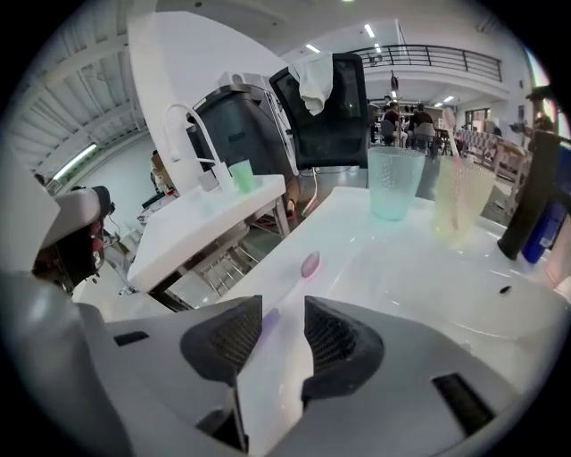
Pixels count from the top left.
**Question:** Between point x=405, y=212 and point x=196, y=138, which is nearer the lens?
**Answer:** point x=405, y=212

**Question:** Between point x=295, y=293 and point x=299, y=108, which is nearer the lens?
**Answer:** point x=295, y=293

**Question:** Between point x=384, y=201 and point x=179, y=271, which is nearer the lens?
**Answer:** point x=384, y=201

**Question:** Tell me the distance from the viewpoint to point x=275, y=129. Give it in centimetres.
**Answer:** roughly 85.6 cm

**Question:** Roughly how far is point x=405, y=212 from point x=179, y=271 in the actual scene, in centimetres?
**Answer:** roughly 44.4 cm

